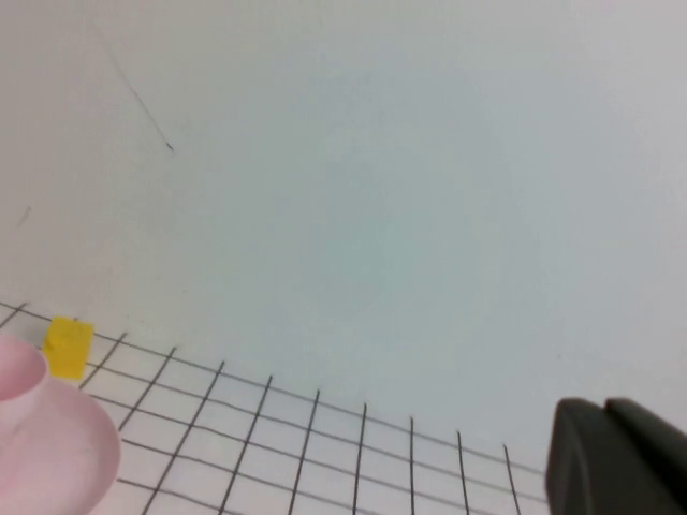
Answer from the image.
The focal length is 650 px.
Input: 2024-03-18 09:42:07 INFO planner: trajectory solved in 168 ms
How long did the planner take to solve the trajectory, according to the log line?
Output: The planner took 168 ms.
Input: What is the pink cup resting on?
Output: a pink plate
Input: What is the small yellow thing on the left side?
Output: a yellow block
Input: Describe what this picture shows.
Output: A pink cup and plate sit near a yellow block on a white surface with a dark grid, in front of a plain pale wall, with a dark gripper part at the lower right.
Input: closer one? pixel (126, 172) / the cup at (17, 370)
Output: The cup at (17, 370) is nearer the lens.
